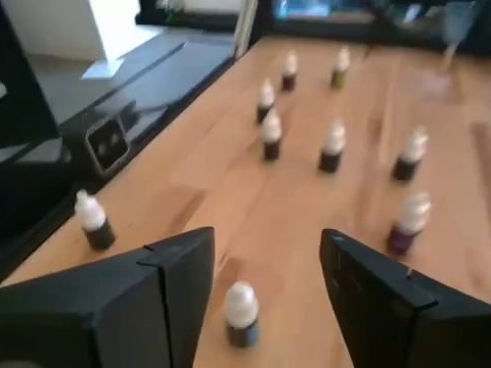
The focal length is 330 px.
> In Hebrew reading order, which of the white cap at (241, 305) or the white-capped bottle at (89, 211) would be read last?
The white-capped bottle
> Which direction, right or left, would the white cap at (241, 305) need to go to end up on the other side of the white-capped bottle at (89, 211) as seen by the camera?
Left
